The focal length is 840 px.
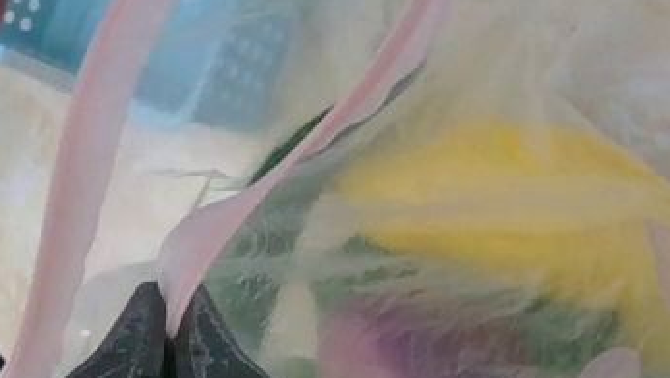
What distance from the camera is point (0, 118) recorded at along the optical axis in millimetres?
575

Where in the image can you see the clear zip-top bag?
[613, 313]

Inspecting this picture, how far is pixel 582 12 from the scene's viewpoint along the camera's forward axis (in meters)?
0.434

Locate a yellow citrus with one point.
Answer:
[518, 197]

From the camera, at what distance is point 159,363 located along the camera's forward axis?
104mm

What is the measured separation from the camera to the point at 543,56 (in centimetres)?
43.8

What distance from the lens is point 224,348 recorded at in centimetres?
11.0

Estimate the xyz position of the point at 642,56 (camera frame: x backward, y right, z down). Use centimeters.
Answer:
(-42.1, 14.2, -6.3)

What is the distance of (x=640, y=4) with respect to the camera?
42.5cm

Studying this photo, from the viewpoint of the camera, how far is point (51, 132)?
554mm

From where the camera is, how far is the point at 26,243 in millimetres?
548
